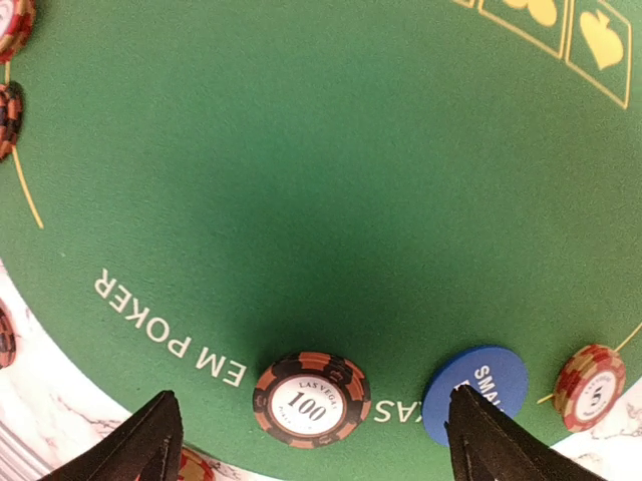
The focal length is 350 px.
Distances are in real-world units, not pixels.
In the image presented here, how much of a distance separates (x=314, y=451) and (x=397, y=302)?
0.074 meters

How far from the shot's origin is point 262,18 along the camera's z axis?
11.0 centimetres

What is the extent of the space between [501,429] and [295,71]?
0.125 metres

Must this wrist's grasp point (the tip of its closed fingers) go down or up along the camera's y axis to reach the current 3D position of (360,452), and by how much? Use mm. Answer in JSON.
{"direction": "down", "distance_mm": 39}

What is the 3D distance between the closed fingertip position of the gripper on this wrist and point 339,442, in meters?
0.048

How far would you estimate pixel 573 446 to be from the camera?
5.11 inches

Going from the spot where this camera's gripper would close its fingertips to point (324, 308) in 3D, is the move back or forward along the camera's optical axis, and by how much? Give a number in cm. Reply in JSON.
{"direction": "forward", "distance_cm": 2.7}

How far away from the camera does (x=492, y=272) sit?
118 millimetres

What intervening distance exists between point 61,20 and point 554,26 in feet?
0.735

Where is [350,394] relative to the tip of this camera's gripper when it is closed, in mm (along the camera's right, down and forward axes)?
(12, 3, 20)

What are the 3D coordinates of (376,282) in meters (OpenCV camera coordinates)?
(0.022, 0.015, 0.119)

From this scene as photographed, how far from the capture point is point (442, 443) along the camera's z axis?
0.402ft

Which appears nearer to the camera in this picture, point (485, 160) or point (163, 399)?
point (163, 399)

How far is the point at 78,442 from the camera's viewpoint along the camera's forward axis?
0.440 feet

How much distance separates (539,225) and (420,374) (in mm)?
75

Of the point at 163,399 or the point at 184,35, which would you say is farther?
the point at 184,35

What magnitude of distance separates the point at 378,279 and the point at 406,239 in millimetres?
17

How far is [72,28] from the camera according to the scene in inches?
4.33

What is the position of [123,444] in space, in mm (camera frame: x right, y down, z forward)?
(-43, 47, 61)

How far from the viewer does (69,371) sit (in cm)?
12.9

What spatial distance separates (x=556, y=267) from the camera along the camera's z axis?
4.63 inches

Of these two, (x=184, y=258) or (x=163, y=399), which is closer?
(x=163, y=399)

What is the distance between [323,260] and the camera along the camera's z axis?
0.390 feet

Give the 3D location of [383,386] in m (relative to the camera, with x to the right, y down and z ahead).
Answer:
(0.027, 0.057, 0.123)

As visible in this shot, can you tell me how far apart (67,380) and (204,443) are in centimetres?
7.5
